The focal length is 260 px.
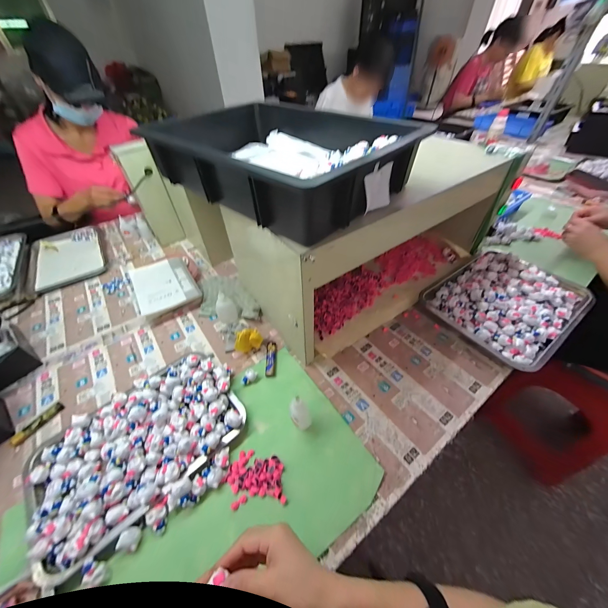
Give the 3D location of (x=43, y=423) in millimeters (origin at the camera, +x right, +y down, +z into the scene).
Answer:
(-485, 222, 479)

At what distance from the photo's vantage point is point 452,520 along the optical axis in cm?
95.9

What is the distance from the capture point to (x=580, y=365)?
0.752 meters

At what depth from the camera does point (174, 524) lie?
0.371 m

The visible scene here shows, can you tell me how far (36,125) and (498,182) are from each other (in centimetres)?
147.7

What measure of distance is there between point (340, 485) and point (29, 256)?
1.160 m

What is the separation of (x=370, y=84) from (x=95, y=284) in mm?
1573

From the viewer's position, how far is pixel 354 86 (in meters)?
1.392

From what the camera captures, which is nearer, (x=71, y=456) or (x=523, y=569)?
(x=71, y=456)

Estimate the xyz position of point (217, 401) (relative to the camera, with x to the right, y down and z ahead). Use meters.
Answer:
(-0.152, 0.171, 0.453)

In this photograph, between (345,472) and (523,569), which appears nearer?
(345,472)

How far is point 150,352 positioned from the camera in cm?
58.8

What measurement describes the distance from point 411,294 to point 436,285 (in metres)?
0.063

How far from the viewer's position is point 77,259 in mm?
849

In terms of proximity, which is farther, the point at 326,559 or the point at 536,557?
the point at 536,557

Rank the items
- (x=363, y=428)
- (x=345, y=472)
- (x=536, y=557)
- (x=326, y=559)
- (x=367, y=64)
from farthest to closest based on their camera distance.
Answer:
(x=367, y=64) → (x=536, y=557) → (x=363, y=428) → (x=345, y=472) → (x=326, y=559)

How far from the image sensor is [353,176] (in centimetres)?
29.8

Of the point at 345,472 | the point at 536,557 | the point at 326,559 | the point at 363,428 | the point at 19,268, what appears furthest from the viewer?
the point at 536,557

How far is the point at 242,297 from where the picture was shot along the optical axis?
651mm

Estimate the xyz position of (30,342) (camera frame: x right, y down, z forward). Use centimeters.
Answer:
(-65.8, 9.3, 61.9)

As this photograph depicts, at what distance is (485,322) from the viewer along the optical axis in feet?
1.818

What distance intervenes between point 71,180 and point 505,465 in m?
2.051

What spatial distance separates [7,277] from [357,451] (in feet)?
3.526
